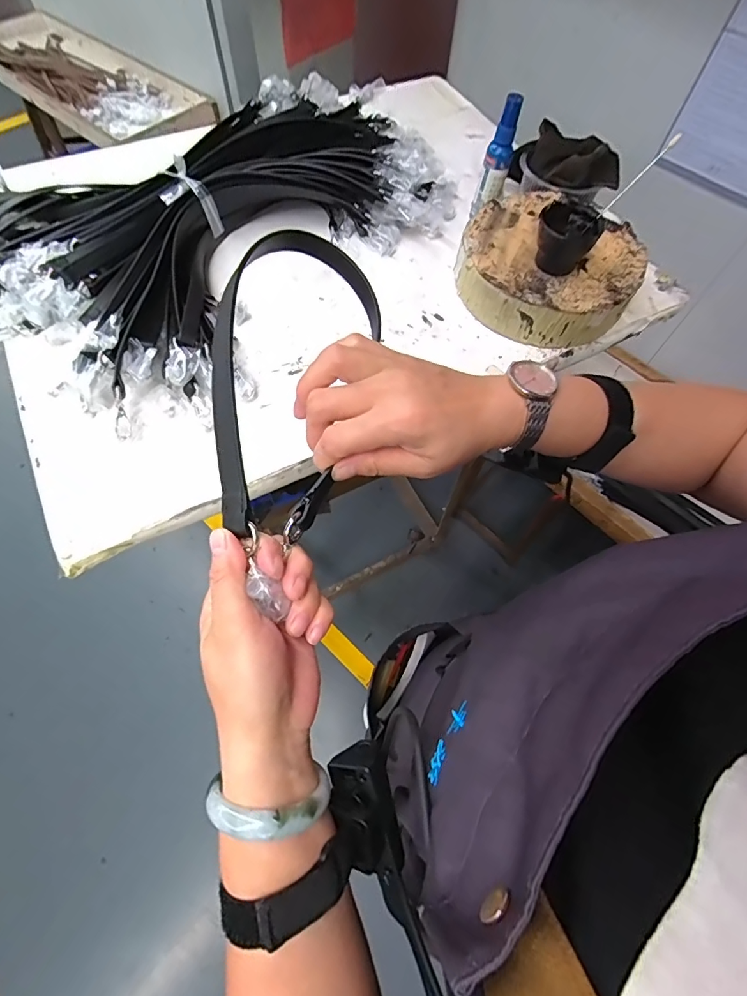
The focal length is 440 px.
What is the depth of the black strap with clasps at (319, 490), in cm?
26.6
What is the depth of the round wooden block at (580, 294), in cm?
51.4
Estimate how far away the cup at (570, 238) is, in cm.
47.0
